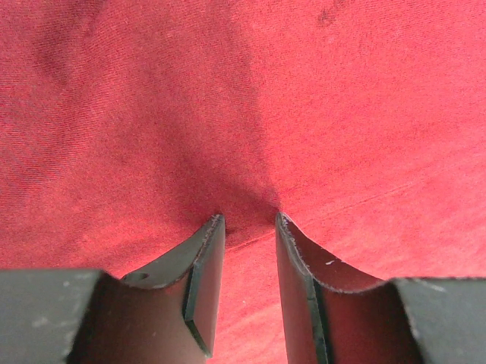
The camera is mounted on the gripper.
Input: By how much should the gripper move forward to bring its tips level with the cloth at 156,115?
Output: About 0.017 metres.
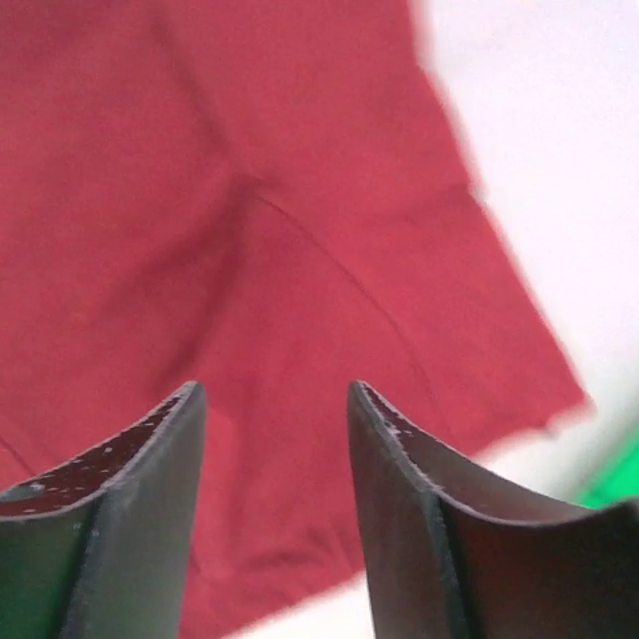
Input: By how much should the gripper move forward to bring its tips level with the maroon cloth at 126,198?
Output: About 0.138 metres.
